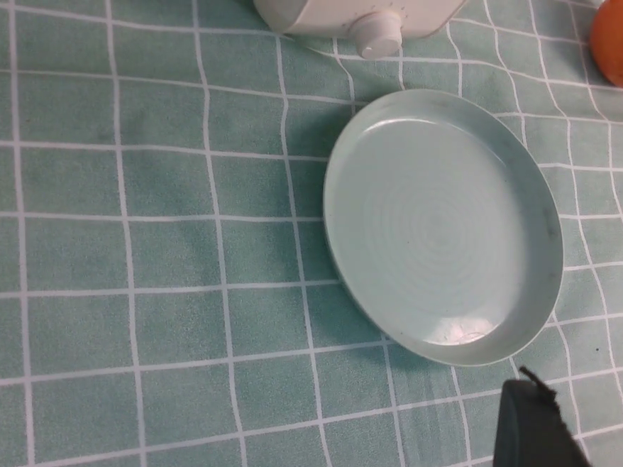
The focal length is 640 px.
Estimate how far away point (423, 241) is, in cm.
41.9
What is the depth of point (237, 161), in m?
0.370
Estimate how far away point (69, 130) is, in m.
0.327
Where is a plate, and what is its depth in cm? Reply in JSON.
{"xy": [441, 228], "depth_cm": 42.9}
